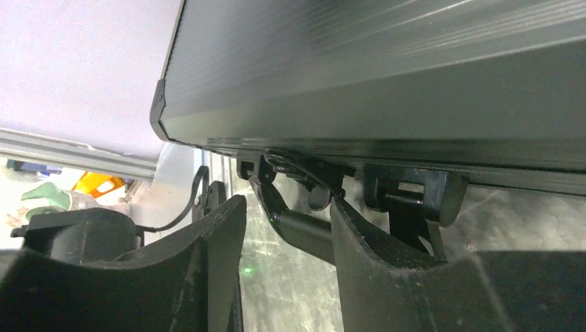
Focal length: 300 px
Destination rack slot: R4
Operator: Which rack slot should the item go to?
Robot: The item should go to rack slot R4.
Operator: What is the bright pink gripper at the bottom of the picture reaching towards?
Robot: The gripper is black, not pink.
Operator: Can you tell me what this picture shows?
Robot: A close view of a large, dark, ribbed object with dark fittings along its lower edge, above a grey surface, with some colourful clutter off to the left.
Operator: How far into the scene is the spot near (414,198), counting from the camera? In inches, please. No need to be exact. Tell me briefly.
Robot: About 4 inches.
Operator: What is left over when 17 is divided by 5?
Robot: A remainder of 2.
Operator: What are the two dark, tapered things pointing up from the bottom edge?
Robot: They are the fingers of the gripper.
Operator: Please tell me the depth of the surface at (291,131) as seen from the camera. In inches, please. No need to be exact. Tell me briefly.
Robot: 4 inches from the camera.
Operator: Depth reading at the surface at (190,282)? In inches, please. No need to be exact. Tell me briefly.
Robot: Its depth is about 3 inches.
